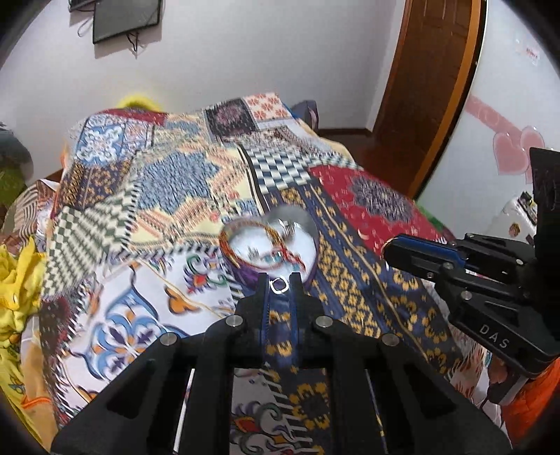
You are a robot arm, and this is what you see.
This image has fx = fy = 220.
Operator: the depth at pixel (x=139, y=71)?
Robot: Roughly 78.5 centimeters
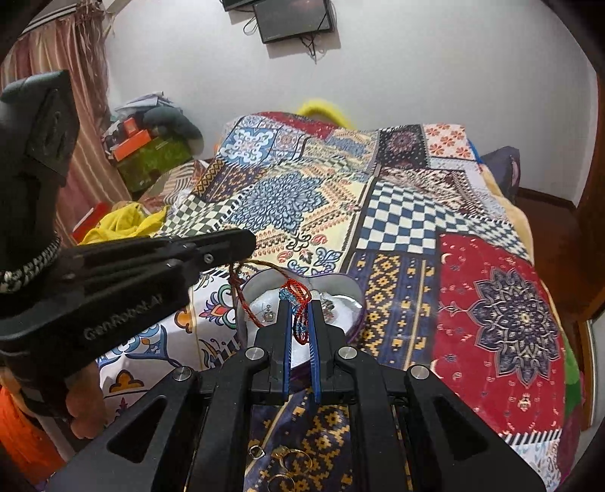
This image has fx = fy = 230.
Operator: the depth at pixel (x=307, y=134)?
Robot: Roughly 58.1 centimeters
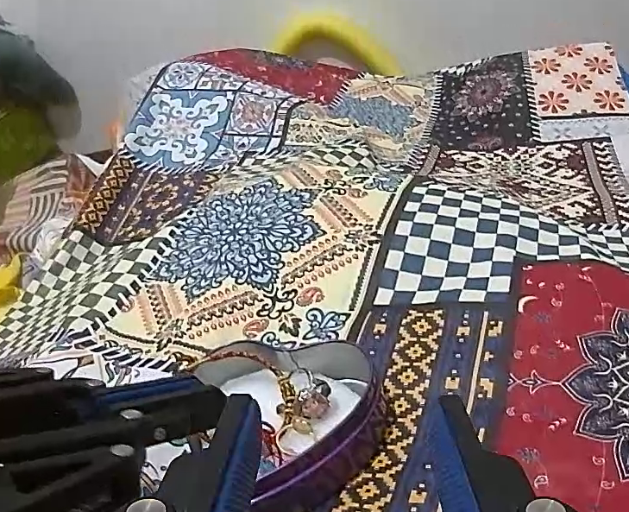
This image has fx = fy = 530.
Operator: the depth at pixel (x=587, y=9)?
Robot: Roughly 116.2 centimeters
